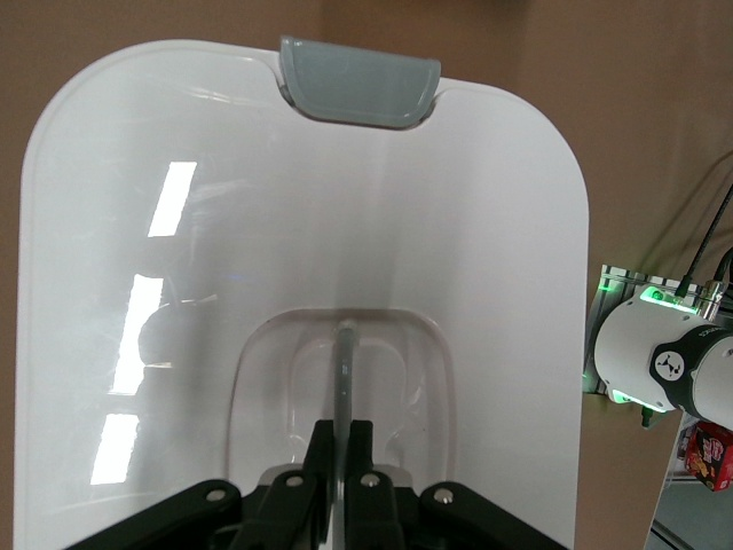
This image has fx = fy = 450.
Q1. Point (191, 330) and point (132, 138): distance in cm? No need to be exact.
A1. 8 centimeters

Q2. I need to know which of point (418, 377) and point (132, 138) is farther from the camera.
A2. point (418, 377)

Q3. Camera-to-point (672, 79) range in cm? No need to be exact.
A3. 62 centimeters

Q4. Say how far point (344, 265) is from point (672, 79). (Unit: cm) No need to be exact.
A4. 68 centimeters

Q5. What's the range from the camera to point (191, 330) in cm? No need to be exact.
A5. 18 centimeters

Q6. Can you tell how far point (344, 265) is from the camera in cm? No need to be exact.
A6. 19 centimeters

